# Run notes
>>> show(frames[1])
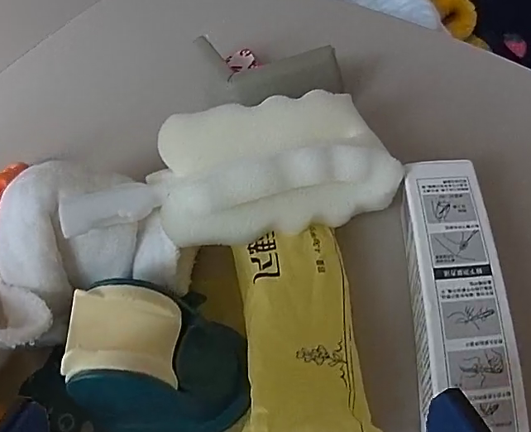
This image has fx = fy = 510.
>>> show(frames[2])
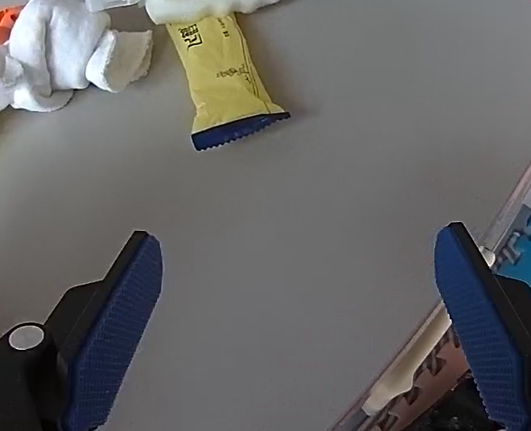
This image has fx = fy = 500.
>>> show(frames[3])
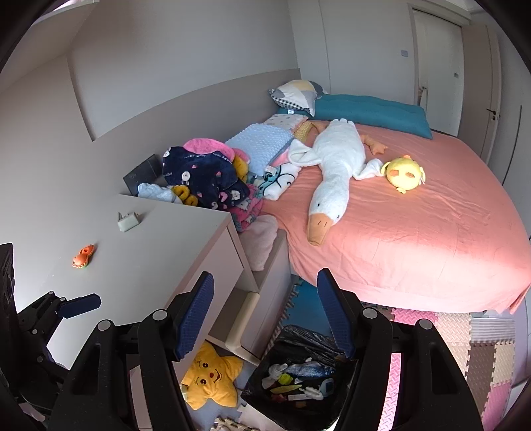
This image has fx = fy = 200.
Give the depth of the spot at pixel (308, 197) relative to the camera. Approx. 32.1 in.
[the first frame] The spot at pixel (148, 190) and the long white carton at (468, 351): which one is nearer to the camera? The long white carton at (468, 351).
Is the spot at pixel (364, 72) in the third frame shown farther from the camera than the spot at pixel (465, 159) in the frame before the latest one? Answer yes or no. Yes.
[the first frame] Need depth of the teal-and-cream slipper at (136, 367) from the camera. Approx. 5.2 in.
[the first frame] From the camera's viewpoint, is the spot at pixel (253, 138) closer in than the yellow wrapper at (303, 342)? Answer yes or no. No.
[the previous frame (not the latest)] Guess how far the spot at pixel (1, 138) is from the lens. Approx. 10.7 in.
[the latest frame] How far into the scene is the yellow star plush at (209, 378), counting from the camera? Approx. 25.9 in.
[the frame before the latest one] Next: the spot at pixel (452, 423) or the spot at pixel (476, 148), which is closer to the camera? The spot at pixel (476, 148).
